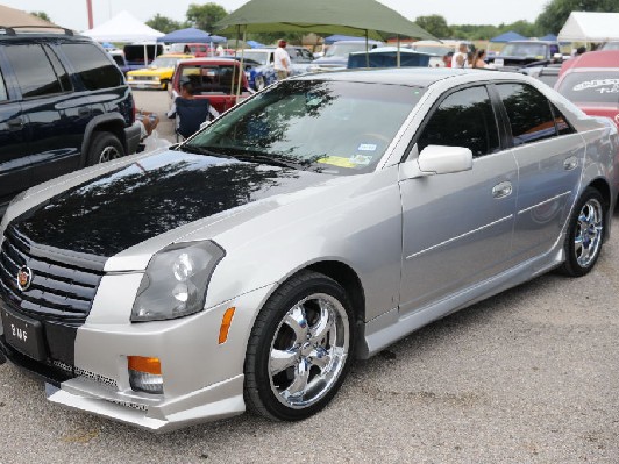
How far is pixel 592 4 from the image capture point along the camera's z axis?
221 ft

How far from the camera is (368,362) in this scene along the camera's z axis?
4.02 m

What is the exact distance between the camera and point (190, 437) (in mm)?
3237

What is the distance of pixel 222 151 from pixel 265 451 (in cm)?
183

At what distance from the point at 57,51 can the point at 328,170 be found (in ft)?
13.9

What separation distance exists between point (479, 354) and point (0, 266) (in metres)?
2.58

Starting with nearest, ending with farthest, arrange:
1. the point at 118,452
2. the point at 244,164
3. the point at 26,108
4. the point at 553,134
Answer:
1. the point at 118,452
2. the point at 244,164
3. the point at 553,134
4. the point at 26,108

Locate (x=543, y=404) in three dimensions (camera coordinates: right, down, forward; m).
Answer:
(1.14, 0.84, 3.59)

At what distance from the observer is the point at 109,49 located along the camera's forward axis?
38.2 m

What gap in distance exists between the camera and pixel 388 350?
4176mm

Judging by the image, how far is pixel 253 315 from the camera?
9.87 feet

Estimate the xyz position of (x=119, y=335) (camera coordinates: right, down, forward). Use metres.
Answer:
(-0.74, 0.40, 2.84)

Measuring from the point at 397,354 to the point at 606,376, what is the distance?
1.11m

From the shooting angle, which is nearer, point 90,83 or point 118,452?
point 118,452

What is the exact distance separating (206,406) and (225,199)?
982 mm

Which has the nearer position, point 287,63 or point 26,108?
point 26,108

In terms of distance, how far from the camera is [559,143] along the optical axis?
4997 mm

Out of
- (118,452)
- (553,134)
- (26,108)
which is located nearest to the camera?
(118,452)

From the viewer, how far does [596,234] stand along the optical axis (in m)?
5.65

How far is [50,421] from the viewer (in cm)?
334

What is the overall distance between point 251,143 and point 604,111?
448 centimetres

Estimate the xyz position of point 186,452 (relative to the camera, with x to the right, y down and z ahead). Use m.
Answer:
(-0.52, 0.94, 3.12)

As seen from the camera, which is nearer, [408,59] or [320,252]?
[320,252]
